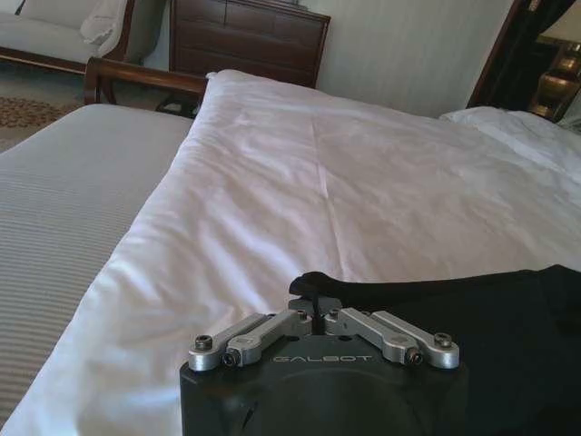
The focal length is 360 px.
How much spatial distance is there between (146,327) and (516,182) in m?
0.94

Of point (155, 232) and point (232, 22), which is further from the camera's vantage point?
point (232, 22)

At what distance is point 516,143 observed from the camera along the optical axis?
4.290ft

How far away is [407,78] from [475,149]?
93.74 inches

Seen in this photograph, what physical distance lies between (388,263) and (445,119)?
4.843ft

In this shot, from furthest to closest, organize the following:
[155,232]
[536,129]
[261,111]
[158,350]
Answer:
[536,129]
[261,111]
[155,232]
[158,350]

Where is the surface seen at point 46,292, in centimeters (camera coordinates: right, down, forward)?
(-39.3, 11.2, 56.5)

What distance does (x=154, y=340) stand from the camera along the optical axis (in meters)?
0.34

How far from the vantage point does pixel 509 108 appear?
10.431 ft

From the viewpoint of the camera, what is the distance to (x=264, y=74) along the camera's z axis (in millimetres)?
2775

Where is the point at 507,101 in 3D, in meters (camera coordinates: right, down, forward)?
(1.937, -1.095, 3.206)

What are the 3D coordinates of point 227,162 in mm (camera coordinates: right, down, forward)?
(-134, -124, 733)

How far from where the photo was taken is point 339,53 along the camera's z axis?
3128mm

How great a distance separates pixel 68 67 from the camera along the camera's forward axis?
2.43 metres

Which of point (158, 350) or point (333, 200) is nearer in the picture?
point (158, 350)

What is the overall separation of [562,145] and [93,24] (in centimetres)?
292.0

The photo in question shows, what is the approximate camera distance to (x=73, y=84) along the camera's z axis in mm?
2766

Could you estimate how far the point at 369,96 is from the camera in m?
3.33

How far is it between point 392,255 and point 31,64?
2.95 m

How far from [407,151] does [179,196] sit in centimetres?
67.3

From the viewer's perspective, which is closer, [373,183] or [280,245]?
[280,245]

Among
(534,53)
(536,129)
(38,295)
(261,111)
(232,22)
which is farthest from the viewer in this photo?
(534,53)

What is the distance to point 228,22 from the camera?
2.56 m
